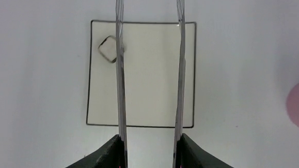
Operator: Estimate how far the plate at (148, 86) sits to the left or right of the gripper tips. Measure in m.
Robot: 0.003 m left, roughly.
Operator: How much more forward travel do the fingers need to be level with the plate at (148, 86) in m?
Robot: About 0.230 m along the axis.
